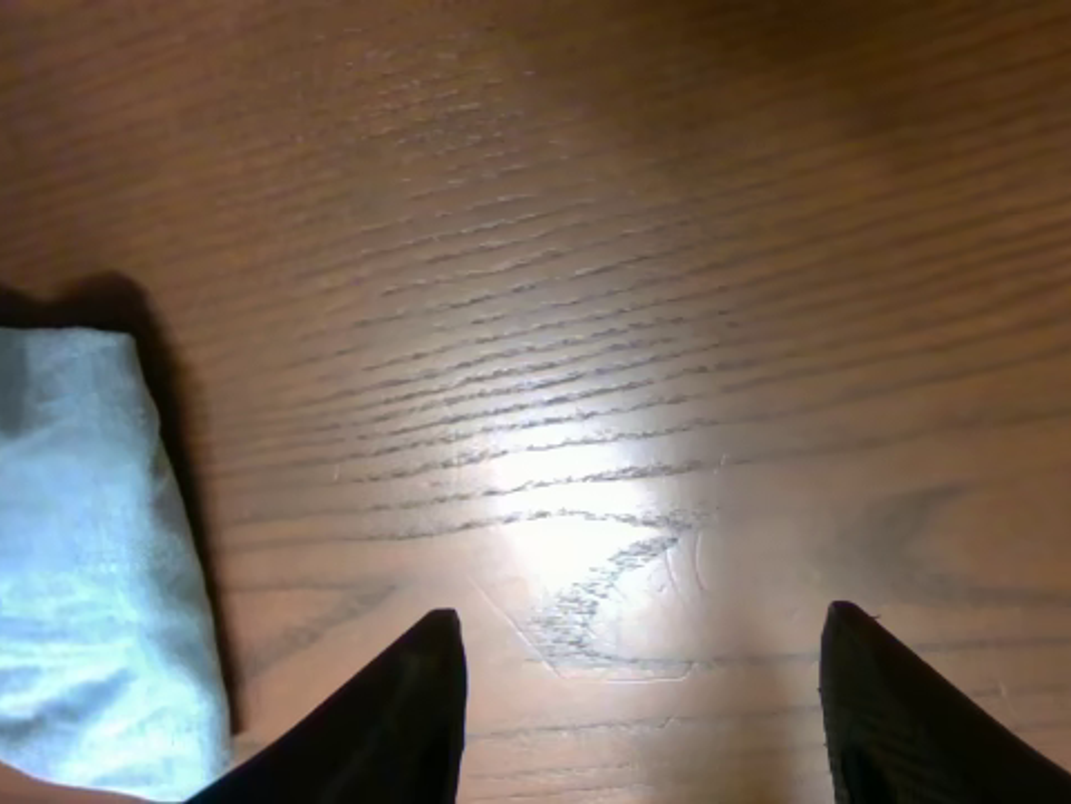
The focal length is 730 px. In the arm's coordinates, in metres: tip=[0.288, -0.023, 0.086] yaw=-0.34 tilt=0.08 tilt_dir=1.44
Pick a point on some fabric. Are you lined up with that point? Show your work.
Fabric: pixel (76, 682)
Spot straight below the gripper: (646, 399)
Gap right in the image ≈ -0.183 m
Gap up in the image ≈ -0.101 m
Image right, in the arm's axes = (cos(yaw), sin(yaw)) = (cos(-0.34), sin(-0.34)) = (0.943, -0.333)
Image up, in the arm's axes = (-sin(yaw), cos(yaw)) = (0.333, 0.943)
Move = gap right * image right + gap up * image up = -0.183 * (0.943, -0.333) + (-0.101) * (0.333, 0.943) = (-0.206, -0.034) m
Target = tip + move = (0.288, -0.023) + (-0.206, -0.034) = (0.082, -0.057) m
Distance to move = sqrt((-0.206)^2 + (-0.034)^2) = 0.209 m
Lined up (within 0.02 m)? 0.209 >= 0.02, so no
